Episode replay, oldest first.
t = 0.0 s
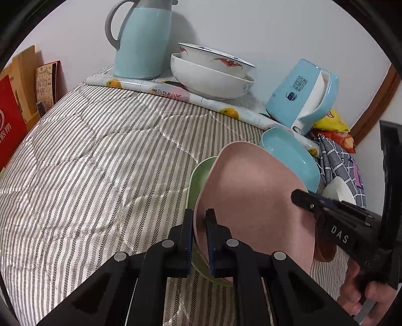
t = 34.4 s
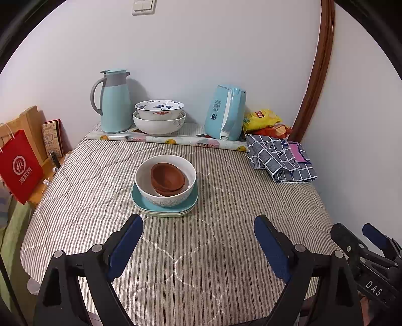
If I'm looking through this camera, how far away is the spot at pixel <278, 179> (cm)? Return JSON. {"answer_cm": 44.1}
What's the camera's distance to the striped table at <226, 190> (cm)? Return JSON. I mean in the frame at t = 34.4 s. {"answer_cm": 38.7}
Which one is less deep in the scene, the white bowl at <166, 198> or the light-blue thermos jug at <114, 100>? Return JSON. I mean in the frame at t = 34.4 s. {"answer": "white bowl"}
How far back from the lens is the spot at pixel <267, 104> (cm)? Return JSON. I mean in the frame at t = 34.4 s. {"answer_cm": 60.9}
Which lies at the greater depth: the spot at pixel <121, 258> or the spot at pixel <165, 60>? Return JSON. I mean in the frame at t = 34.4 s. {"answer": "spot at pixel <165, 60>"}
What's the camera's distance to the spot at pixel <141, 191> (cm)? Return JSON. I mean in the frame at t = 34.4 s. {"answer_cm": 25.9}
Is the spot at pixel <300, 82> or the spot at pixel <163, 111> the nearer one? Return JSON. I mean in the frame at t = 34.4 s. {"answer": "spot at pixel <163, 111>"}
